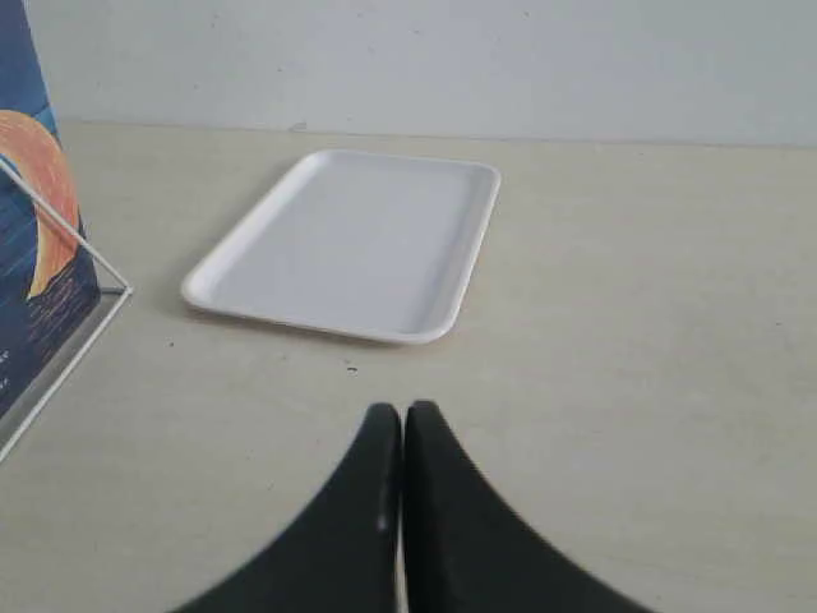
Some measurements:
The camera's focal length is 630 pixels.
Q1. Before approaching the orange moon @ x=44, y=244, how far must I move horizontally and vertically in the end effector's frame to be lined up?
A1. 21.3 cm left, then 4.0 cm down.

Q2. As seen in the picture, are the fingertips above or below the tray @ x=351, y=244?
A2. Below.

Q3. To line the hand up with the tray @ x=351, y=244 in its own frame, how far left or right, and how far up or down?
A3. 3.8 cm left, then 7.4 cm down.

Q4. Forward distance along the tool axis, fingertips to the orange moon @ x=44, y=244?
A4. Roughly 26.4 cm.

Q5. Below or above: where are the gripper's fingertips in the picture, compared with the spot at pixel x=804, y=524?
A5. Above.

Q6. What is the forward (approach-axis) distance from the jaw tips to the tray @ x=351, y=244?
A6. Roughly 37.4 cm.

